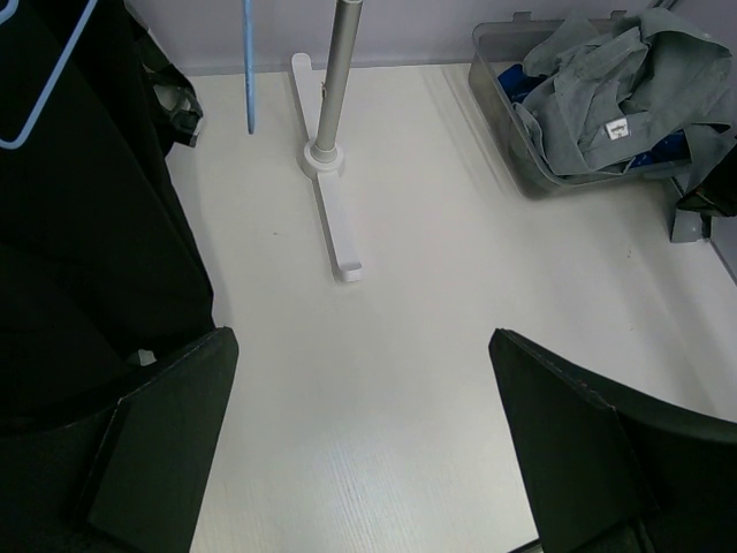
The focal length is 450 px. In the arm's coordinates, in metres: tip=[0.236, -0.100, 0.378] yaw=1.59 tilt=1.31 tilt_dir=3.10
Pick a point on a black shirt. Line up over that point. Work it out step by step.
Black shirt: at (81, 230)
Going straight down, the gripper lands at: (287, 441)
Offset right in the picture ≈ -0.167 m
Offset up in the picture ≈ 0.113 m
Picture right, in the arm's axes = (cos(yaw), sin(yaw)) = (cos(1.59), sin(1.59)) = (-0.019, 1.000)
Picture up, in the arm's axes = (-sin(yaw), cos(yaw)) = (-1.000, -0.019)
Move = offset right × picture right + offset up × picture up = -0.167 × (-0.019, 1.000) + 0.113 × (-1.000, -0.019) = (-0.110, -0.169) m
New position = tip + move = (0.236, -0.100) + (-0.110, -0.169) = (0.126, -0.269) m
Distance to move = √((-0.110)² + (-0.169)²) = 0.202 m
Lined up before the move (within 0.02 m)? 0.202 ≥ 0.02, so no
